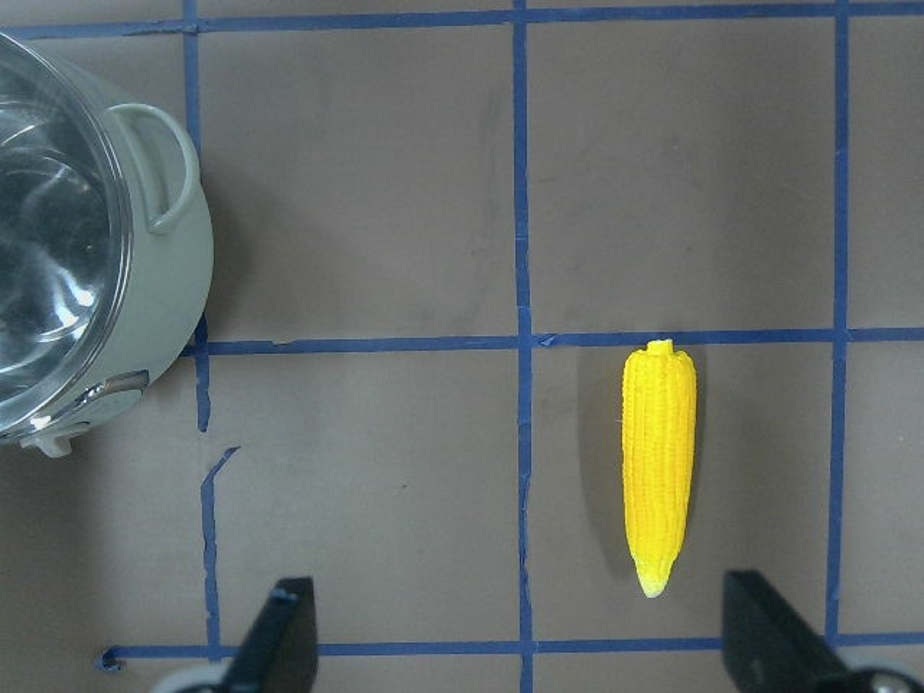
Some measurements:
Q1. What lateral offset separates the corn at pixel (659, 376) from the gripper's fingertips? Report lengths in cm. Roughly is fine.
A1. 12 centimetres right

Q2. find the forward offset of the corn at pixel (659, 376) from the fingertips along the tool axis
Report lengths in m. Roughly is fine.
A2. 0.30 metres

